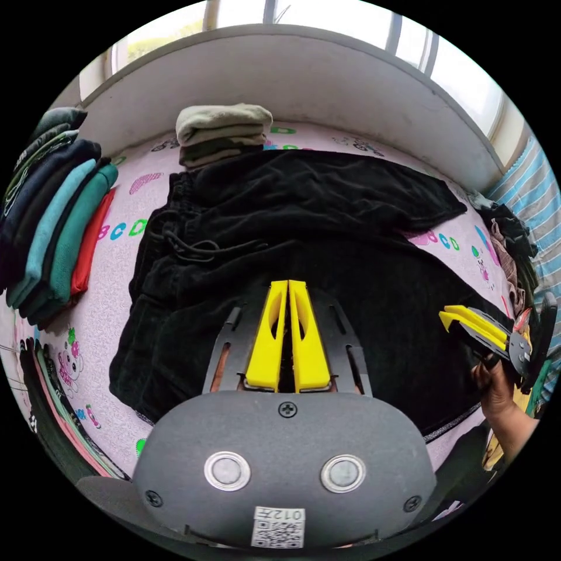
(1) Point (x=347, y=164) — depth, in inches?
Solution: About 12.5 inches.
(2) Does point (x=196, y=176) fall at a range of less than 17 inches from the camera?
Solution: Yes.
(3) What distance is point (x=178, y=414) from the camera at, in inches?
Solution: About 1.6 inches.
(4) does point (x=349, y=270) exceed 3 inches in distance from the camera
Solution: Yes.
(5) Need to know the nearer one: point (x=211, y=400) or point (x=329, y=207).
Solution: Point (x=211, y=400).
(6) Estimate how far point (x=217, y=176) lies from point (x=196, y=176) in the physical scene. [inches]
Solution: About 1.6 inches.
